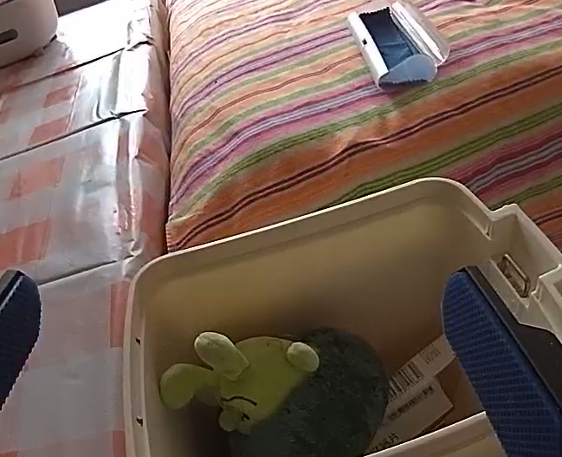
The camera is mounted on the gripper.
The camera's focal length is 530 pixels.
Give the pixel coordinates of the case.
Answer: (397, 37)
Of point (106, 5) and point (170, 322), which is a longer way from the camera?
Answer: That's point (106, 5).
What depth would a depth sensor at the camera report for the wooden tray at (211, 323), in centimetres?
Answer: I can't answer that: there isn't a wooden tray in the photo.
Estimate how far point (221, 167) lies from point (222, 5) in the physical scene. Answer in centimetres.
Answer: 45.4 centimeters or so.
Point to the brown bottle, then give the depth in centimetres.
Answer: This photo doesn't show any brown bottle.
